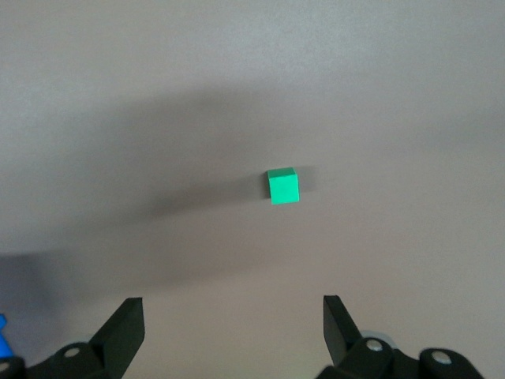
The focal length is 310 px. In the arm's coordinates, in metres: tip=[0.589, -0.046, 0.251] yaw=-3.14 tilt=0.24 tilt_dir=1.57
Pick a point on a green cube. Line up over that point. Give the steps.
Green cube: at (282, 179)
Spot straight below the gripper: (244, 167)
Error right in the picture ≈ 0.049 m
Error up in the picture ≈ -0.007 m
Picture right, in the arm's axes = (cos(yaw), sin(yaw)) = (cos(-3.14), sin(-3.14)) = (-1.000, -0.002)
Picture up, in the arm's axes = (-sin(yaw), cos(yaw)) = (0.002, -1.000)
Move = error right × picture right + error up × picture up = 0.049 × (-1.000, -0.002) + (-0.007) × (0.002, -1.000) = (-0.049, 0.007) m
Goal = tip + move = (0.589, -0.046) + (-0.049, 0.007) = (0.540, -0.039) m
Length of the move = √((-0.049)² + 0.007²) = 0.049 m
Lined up before the move (within 0.02 m)? 0.049 ≥ 0.02, so no
